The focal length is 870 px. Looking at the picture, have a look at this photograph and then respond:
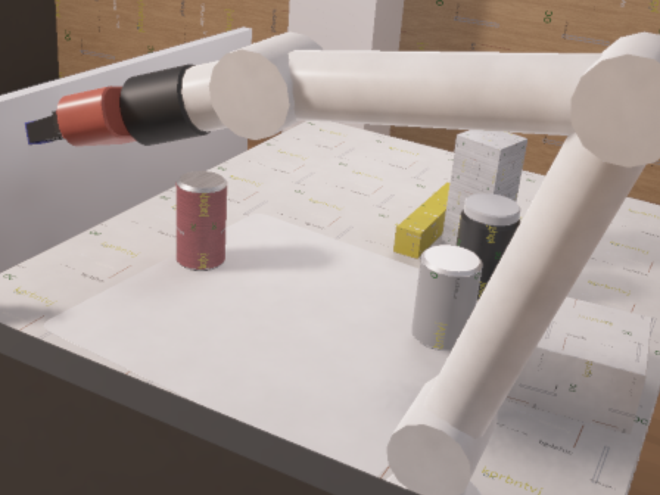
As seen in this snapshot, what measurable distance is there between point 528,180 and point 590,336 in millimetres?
659

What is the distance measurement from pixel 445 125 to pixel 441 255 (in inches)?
16.47

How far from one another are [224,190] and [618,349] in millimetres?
534

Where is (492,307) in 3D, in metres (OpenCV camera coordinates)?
(0.123, 0.045, 0.654)

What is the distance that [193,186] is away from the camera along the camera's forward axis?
1136 millimetres

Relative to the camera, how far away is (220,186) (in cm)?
114.6

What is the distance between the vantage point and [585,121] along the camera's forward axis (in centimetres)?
55.1

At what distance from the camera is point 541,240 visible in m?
0.612

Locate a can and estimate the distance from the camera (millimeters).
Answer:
(445, 295), 1017 millimeters

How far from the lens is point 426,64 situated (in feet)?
2.054

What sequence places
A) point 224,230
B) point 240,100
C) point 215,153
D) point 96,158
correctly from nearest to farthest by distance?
point 240,100 → point 224,230 → point 96,158 → point 215,153

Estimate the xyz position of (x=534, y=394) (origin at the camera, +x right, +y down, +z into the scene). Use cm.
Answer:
(22.6, 16.2, 96.0)

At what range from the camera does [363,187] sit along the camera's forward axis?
1486mm

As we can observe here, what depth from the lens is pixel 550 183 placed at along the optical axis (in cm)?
60.2

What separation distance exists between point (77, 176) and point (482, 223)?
28.13 inches

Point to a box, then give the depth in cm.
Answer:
(588, 366), 92.1 cm

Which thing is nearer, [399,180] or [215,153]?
[399,180]

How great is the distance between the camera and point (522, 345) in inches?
25.90

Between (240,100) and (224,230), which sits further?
(224,230)
